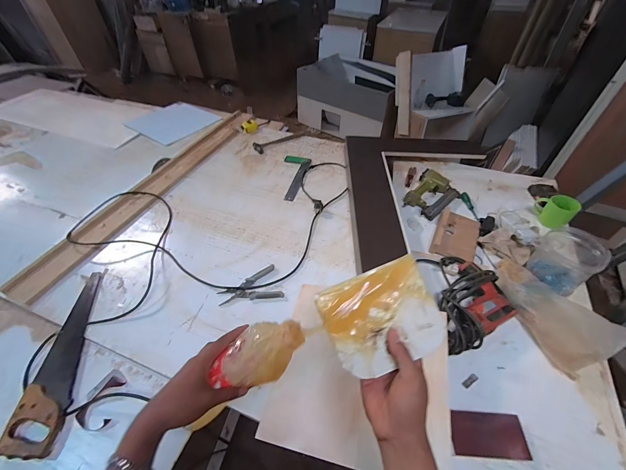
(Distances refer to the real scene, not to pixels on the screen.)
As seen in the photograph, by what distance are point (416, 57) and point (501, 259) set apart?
2.220 meters

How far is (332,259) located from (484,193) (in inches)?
29.47

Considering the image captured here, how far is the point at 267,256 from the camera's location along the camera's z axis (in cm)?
96.7

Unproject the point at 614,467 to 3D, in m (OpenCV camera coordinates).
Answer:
(0.613, 0.472, 0.561)

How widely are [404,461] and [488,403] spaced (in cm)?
46.8

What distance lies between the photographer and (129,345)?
0.755 meters

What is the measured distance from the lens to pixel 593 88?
1.696 m

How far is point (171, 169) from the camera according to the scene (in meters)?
1.326

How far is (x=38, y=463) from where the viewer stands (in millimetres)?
609

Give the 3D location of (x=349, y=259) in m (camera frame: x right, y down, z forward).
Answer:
(0.122, 0.082, 0.958)

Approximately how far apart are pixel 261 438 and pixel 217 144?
1.379 m

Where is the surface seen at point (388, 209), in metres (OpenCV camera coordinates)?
(0.273, -0.092, 1.022)

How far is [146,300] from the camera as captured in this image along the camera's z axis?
2.822ft

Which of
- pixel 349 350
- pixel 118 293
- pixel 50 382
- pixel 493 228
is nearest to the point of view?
pixel 349 350

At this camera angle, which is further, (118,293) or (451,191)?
(451,191)

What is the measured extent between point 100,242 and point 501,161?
269.9cm

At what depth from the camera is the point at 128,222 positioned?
1130 millimetres

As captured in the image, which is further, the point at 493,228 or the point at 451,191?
the point at 451,191

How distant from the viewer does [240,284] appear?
88.3 cm

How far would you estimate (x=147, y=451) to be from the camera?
0.363 m

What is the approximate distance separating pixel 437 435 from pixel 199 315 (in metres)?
0.652

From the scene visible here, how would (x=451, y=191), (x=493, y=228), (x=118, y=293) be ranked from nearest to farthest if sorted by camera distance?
(x=118, y=293) → (x=493, y=228) → (x=451, y=191)

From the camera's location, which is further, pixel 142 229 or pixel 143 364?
pixel 142 229
